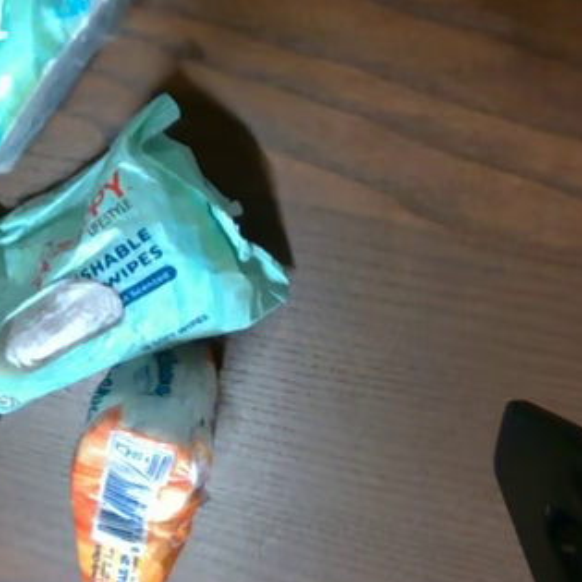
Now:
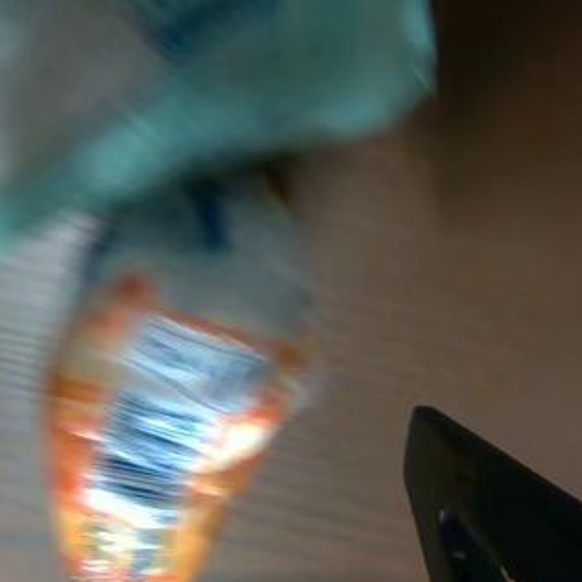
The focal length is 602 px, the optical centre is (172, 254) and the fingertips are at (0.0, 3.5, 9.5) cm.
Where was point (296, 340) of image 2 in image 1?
[191, 447]
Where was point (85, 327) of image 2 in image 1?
[89, 436]
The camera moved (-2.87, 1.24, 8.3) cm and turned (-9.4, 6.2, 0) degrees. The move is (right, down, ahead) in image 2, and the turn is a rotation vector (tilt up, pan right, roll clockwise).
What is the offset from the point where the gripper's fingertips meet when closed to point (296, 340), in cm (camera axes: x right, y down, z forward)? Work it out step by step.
In image 1: (191, 447)
Lens distortion: small
Corrected for the turn = (191, 447) rotated by (9.4, -6.2, 0) degrees = (126, 343)
Disparity in x = 126 − 296 = -170 px
Pixels from centre = 126 − 172 = -46 px
Depth = (focal length × move right − pixels from centre × move ahead) ÷ disparity = (602 × (-2.87) − (-46) × 8.3) ÷ (-170) = (-1727.74 − (-381.8)) ÷ (-170) = -1345.94 ÷ (-170) = 7.9 cm
Right of the camera = (x − centre x) × depth ÷ focal length = (296 − 172) × 7.9 ÷ 602 = 1.6 cm
Down from the camera = (y − centre y) × depth ÷ focal length = (340 − 254) × 7.9 ÷ 602 = 1.1 cm
From the fingertips = (right, down, depth) − fingertips = (1.6, 1.1, 7.9) − (0.0, 3.5, 9.5) = (1.6, -2.4, -1.6) cm
Would the fingertips close on that exact spot? no
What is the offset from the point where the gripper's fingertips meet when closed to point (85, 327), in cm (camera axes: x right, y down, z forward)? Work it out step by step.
In image 1: (89, 436)
Lens distortion: small
Corrected for the turn = (89, 436) rotated by (9.4, -6.2, 0) degrees = (25, 335)
Disparity in x = 25 − 85 = -60 px
Pixels from centre = 25 − 172 = -147 px
Depth = (focal length × move right − pixels from centre × move ahead) ÷ disparity = (602 × (-2.87) − (-147) × 8.3) ÷ (-60) = (-1727.74 − (-1220.1)) ÷ (-60) = -507.64 ÷ (-60) = 8.5 cm
Right of the camera = (x − centre x) × depth ÷ focal length = (85 − 172) × 8.5 ÷ 602 = -1.2 cm
Down from the camera = (y − centre y) × depth ÷ focal length = (327 − 254) × 8.5 ÷ 602 = 1.0 cm
From the fingertips = (right, down, depth) − fingertips = (-1.2, 1.0, 8.5) − (0.0, 3.5, 9.5) = (-1.2, -2.5, -1.0) cm
Would the fingertips close on that exact spot? no
